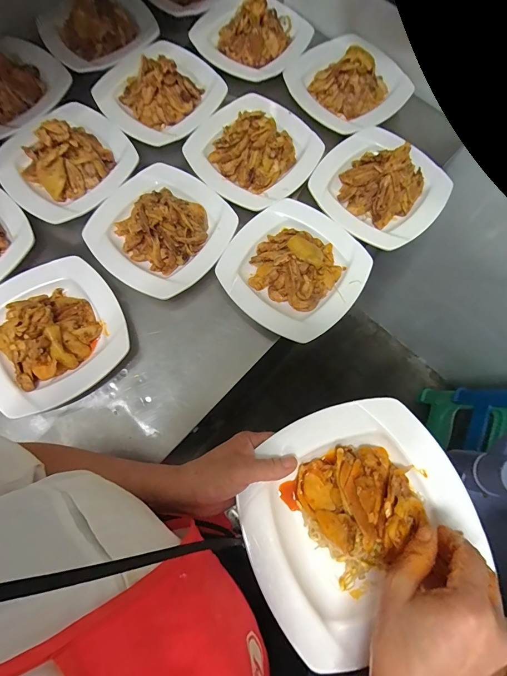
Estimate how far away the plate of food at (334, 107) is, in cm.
54.7
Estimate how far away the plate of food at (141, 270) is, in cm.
51.1
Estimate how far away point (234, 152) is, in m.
0.488
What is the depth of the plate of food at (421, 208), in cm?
54.7
